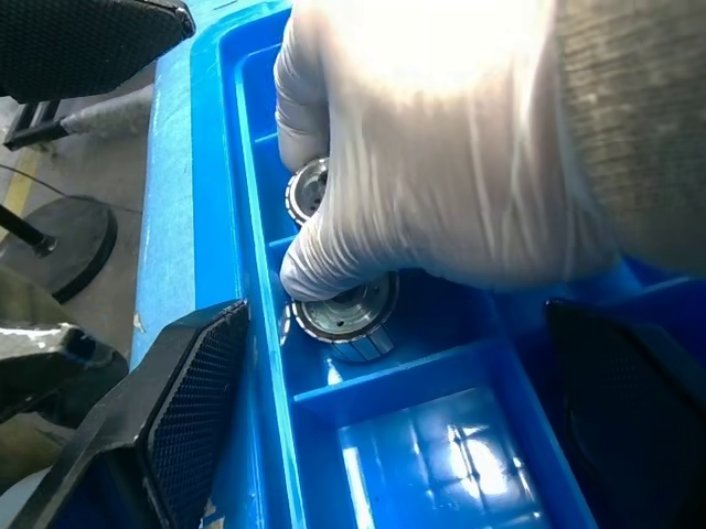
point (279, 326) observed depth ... 4.6 in.
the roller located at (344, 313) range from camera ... 5.0 in.
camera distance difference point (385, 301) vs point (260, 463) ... 1.5 in.
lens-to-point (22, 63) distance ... 3.4 in.
